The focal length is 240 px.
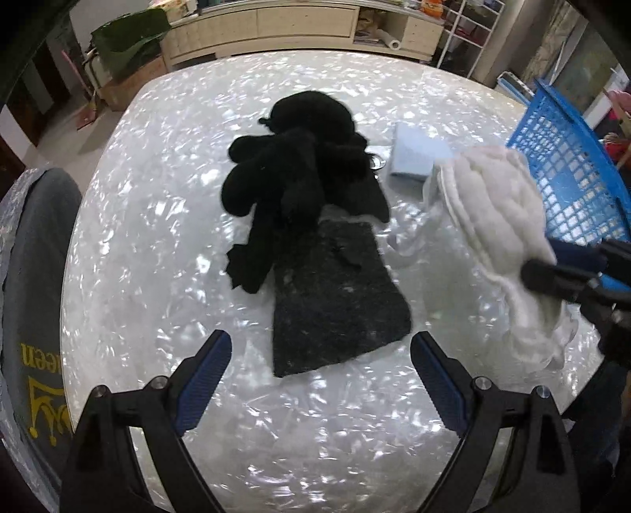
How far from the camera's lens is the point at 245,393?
134 mm

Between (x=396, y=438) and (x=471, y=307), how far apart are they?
0.115m

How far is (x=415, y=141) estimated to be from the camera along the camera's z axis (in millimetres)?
211

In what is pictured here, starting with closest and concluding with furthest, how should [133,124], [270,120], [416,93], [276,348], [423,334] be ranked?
[423,334] < [276,348] < [270,120] < [133,124] < [416,93]

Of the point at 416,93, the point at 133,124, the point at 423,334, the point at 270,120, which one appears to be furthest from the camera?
the point at 416,93

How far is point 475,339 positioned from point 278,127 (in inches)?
8.76

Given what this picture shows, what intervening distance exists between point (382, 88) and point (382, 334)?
303mm

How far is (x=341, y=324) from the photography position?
0.142 meters

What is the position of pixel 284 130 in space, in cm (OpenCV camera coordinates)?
(-2.5, -9.6, 15.3)

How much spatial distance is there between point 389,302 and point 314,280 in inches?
1.97

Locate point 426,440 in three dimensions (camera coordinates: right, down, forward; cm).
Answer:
(7.8, 12.9, 12.9)

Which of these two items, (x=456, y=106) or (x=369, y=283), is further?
(x=456, y=106)

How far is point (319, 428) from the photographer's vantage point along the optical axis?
130 mm

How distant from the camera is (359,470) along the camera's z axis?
4.74 inches

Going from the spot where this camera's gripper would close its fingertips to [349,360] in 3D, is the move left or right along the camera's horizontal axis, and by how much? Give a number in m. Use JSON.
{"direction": "right", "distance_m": 0.020}

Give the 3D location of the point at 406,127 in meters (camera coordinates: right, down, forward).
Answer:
(0.093, -0.146, 0.217)

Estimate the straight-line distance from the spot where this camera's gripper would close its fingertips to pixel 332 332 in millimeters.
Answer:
14

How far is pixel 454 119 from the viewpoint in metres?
0.246

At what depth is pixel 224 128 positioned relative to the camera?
205 mm

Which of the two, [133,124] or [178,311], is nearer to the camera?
[178,311]

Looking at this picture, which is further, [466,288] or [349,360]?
[466,288]

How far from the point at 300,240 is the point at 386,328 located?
0.078 metres

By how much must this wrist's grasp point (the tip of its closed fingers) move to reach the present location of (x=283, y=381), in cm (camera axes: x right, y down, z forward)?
(-2.2, 3.9, 0.9)

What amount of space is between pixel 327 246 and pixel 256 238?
4.6 cm

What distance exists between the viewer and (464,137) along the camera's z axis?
0.765 feet

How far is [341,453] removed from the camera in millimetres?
125

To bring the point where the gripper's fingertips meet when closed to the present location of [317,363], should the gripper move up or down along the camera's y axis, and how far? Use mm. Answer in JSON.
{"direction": "down", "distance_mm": 24}
